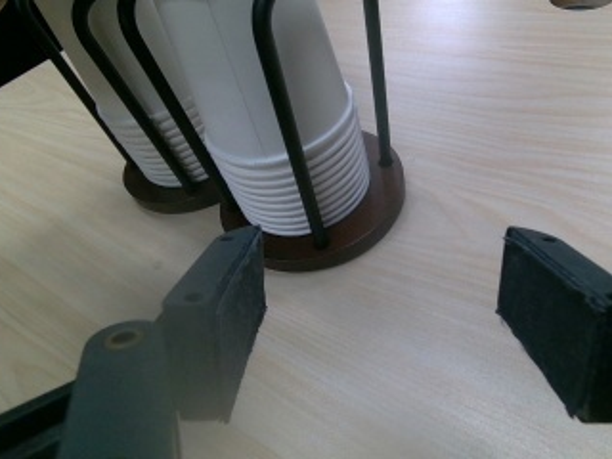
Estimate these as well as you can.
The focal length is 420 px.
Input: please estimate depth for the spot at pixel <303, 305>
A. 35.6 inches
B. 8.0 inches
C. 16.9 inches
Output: B
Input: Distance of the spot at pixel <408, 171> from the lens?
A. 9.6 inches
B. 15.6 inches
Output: A
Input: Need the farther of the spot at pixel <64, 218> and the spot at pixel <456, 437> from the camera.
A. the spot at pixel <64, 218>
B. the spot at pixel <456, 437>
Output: A
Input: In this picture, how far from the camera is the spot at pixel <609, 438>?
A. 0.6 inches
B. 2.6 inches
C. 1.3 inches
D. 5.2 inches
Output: D
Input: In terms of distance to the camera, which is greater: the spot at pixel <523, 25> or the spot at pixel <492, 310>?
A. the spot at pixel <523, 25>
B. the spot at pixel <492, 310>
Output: A
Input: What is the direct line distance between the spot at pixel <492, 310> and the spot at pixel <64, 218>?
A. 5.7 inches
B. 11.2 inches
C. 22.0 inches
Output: B
